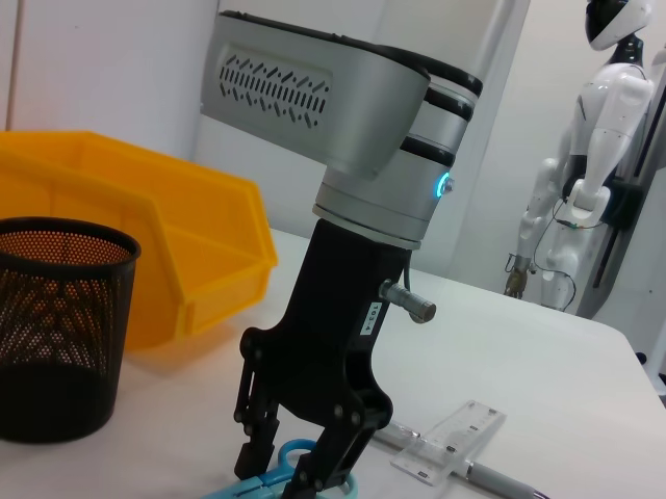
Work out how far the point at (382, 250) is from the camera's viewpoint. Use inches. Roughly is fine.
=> 10 in
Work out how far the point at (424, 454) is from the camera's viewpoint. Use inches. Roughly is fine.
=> 16 in
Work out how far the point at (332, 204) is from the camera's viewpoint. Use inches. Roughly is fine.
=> 11 in
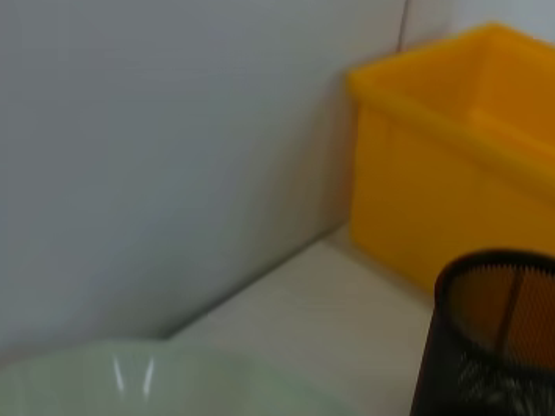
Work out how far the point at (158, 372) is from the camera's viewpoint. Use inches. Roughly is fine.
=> 16 in
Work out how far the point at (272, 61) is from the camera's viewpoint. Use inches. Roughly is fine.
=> 19 in
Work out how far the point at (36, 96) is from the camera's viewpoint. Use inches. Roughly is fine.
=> 14 in
